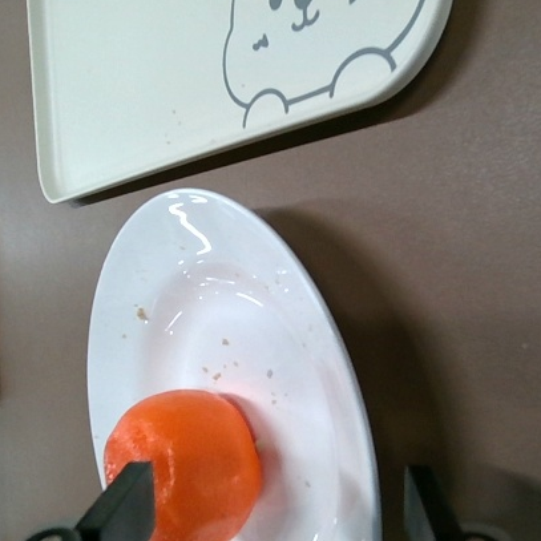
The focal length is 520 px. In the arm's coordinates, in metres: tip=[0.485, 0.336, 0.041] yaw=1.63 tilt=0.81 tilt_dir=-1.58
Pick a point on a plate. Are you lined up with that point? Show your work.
Plate: at (221, 309)
Spot straight below the gripper: (349, 456)
Gap right in the picture ~ -0.093 m
Gap up in the picture ~ 0.048 m
Picture right, in the arm's axes = (cos(yaw), sin(yaw)) = (cos(1.63), sin(1.63)) = (-0.059, 0.998)
Picture up, in the arm's axes = (-sin(yaw), cos(yaw)) = (-0.998, -0.059)
Move = gap right * picture right + gap up * picture up = -0.093 * (-0.059, 0.998) + 0.048 * (-0.998, -0.059) = (-0.042, -0.096) m
New position = tip + move = (0.485, 0.336) + (-0.042, -0.096) = (0.443, 0.240) m
Distance to move = sqrt((-0.042)**2 + (-0.096)**2) = 0.105 m
Lined up (within 0.02 m)? 0.105 >= 0.02, so no
